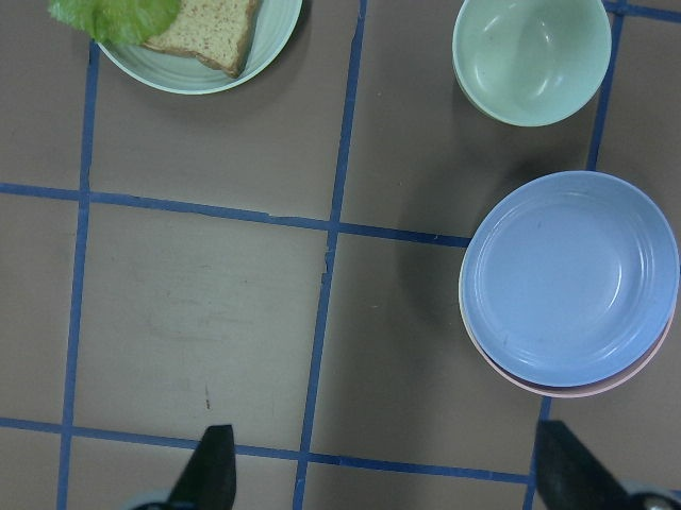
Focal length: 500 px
The blue plate at pixel (x=568, y=282) less wide than 46 cm? Reply YES or NO.
Answer:
YES
depth from camera for the blue plate at pixel (x=568, y=282)
Answer:
about 49 cm
